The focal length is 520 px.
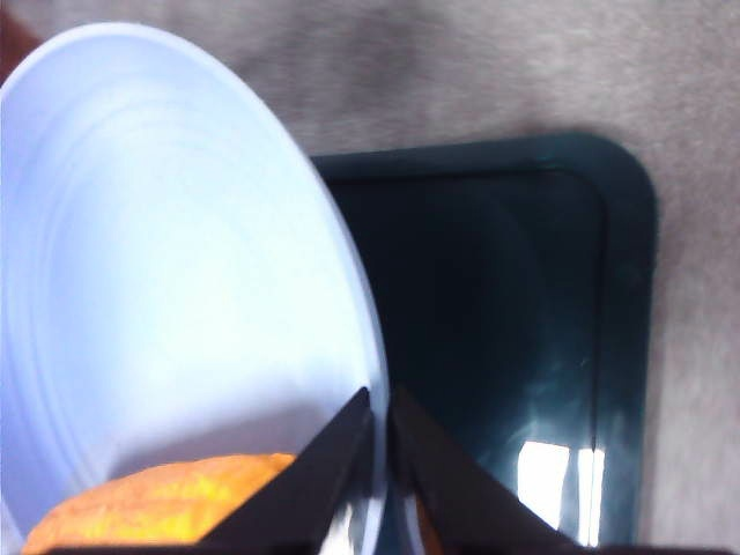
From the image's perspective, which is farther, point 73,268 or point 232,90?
point 73,268

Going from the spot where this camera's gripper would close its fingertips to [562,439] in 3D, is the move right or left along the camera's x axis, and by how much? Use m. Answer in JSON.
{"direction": "right", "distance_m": 0.054}

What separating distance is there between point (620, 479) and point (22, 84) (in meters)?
0.205

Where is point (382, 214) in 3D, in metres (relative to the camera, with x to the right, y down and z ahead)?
(0.001, -0.022, 0.190)

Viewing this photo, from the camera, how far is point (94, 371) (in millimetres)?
189

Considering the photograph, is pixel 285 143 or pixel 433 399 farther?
pixel 433 399

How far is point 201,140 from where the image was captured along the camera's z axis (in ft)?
0.469

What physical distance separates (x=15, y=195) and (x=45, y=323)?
0.156 ft

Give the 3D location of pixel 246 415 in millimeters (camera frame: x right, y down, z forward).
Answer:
(-38, 40, 150)

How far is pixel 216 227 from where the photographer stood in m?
0.150

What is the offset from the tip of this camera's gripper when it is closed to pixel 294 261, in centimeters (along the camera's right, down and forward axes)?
(-2.3, -3.3, 1.3)

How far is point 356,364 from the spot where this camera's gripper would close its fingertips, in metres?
0.011

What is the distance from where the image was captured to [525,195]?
0.164 metres

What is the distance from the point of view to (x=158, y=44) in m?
0.131

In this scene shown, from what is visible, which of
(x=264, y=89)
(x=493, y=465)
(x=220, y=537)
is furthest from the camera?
(x=264, y=89)

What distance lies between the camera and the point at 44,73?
14.8 cm

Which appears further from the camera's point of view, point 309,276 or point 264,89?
point 264,89

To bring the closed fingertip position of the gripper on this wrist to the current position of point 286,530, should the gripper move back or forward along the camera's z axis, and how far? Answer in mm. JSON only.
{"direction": "back", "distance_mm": 56}

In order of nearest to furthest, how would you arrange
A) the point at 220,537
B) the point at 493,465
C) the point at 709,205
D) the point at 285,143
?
1. the point at 220,537
2. the point at 285,143
3. the point at 709,205
4. the point at 493,465

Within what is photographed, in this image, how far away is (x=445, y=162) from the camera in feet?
0.576

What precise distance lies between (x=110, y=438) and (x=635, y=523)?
171 millimetres

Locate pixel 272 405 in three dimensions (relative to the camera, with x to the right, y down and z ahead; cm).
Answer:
(-3.0, 3.6, 14.5)

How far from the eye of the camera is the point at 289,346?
0.141 m

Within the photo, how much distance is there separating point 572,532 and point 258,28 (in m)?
0.230

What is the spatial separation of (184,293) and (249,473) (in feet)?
0.190

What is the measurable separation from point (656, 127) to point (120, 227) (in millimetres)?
167

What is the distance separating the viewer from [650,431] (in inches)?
5.82
